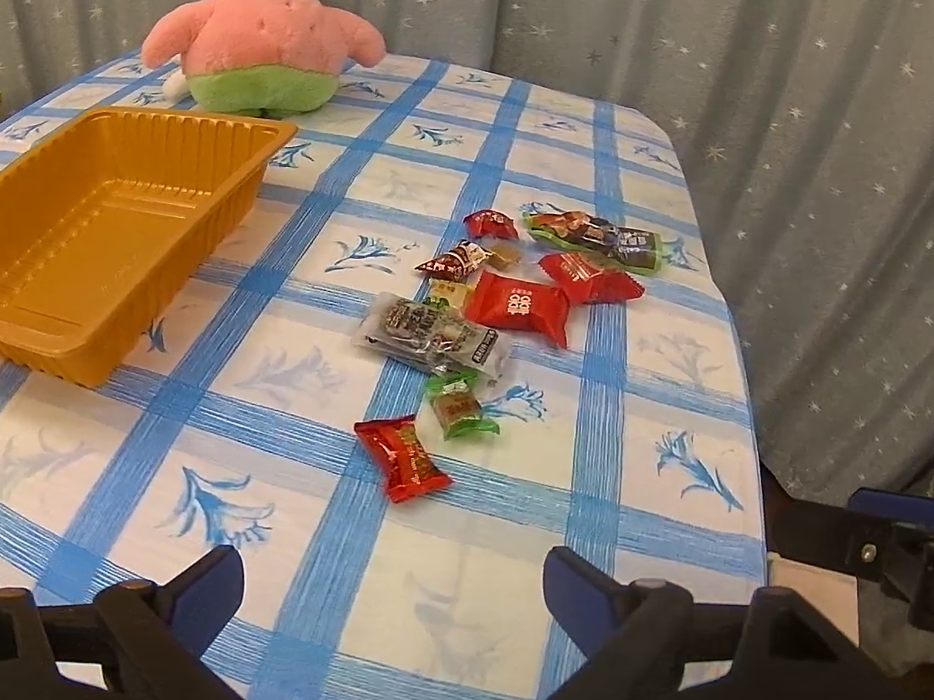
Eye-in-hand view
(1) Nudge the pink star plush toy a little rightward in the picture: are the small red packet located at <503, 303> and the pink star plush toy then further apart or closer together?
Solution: closer together
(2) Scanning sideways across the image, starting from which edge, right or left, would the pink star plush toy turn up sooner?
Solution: left
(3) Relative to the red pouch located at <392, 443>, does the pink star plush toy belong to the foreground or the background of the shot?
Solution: the background
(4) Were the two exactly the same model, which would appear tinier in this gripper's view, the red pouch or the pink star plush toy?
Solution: the pink star plush toy
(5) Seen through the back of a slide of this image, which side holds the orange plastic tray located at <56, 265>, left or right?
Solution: right
